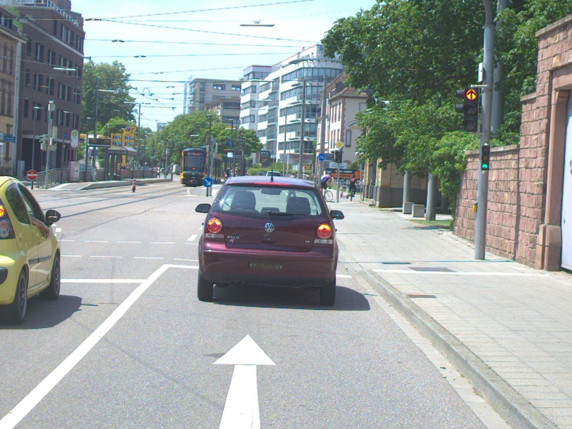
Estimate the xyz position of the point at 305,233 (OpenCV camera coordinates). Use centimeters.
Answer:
(22, 22, 1566)

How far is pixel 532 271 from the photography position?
71.8 feet

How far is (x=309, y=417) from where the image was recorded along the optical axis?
882 centimetres

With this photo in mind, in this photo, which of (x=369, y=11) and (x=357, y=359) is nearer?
(x=357, y=359)

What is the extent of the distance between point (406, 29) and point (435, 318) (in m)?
22.7

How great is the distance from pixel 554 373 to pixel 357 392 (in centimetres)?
149

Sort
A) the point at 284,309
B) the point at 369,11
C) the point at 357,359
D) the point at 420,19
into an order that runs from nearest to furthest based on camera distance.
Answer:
the point at 357,359
the point at 284,309
the point at 420,19
the point at 369,11

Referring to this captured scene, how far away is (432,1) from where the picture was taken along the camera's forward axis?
34575 mm

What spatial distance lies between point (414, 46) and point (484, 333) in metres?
24.3

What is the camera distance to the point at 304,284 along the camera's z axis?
15711 mm

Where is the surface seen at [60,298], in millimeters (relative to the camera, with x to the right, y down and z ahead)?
(-2539, 933, 15682)

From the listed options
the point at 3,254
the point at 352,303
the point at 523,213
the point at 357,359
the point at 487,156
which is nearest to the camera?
the point at 357,359

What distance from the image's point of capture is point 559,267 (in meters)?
22.2

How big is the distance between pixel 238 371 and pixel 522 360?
2.20 m

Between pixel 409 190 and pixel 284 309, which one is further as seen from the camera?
pixel 409 190

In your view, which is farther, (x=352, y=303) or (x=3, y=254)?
(x=352, y=303)

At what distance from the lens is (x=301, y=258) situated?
51.0 feet

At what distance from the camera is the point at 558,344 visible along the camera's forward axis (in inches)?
470

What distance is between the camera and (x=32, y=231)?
13674mm

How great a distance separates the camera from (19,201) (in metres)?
13.6

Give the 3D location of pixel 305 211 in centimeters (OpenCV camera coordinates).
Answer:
(22, -4, 1592)

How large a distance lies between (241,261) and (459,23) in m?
20.4

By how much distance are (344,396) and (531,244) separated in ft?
50.9
